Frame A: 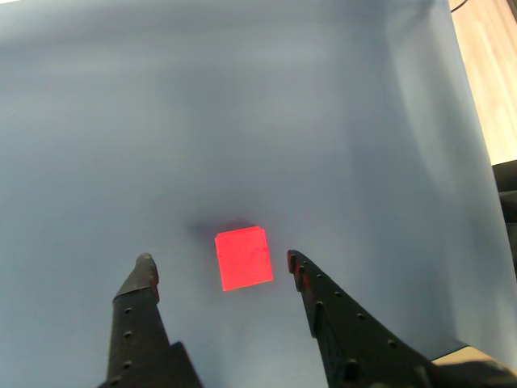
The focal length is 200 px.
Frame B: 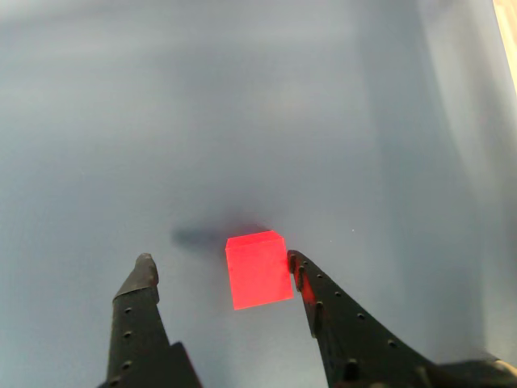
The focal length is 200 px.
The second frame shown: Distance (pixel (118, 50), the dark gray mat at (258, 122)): 11 centimeters
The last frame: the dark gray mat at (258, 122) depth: 15 centimeters
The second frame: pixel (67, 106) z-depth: 14 centimeters
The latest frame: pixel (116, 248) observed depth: 15 centimeters
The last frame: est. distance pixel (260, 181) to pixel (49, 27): 19 centimeters
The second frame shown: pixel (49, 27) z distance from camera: 14 centimeters
